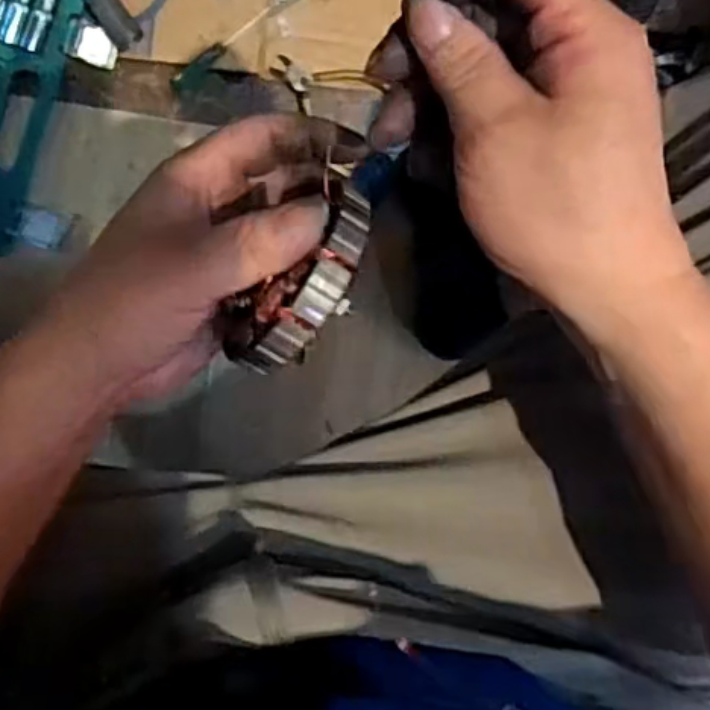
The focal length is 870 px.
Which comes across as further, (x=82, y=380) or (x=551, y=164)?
(x=82, y=380)

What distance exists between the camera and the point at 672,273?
279 mm

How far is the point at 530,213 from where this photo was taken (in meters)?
0.265

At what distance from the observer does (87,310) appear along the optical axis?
0.307 metres

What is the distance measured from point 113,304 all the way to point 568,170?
159 mm

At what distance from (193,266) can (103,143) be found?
1.711ft

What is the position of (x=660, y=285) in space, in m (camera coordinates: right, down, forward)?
(0.093, -0.022, 0.277)

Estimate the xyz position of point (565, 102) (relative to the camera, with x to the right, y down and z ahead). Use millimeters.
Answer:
(62, -75, 259)

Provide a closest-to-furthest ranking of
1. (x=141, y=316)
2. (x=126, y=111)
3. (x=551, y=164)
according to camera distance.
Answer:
1. (x=551, y=164)
2. (x=141, y=316)
3. (x=126, y=111)

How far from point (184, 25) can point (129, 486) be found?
0.472m

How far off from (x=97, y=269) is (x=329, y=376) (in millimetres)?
507

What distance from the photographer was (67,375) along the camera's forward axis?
0.321m

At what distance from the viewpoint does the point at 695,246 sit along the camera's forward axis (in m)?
0.377

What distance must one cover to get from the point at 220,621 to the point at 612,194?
0.763ft

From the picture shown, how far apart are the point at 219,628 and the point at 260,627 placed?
17 mm

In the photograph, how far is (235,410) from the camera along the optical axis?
79.4 centimetres

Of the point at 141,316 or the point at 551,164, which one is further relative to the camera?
the point at 141,316

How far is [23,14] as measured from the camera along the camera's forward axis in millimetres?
706

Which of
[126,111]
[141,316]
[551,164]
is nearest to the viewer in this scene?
[551,164]

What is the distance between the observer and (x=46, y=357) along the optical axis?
317 mm

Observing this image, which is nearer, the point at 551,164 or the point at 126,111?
the point at 551,164

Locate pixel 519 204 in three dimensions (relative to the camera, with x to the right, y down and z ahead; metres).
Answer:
(0.049, -0.046, 0.266)

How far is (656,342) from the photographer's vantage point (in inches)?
10.99
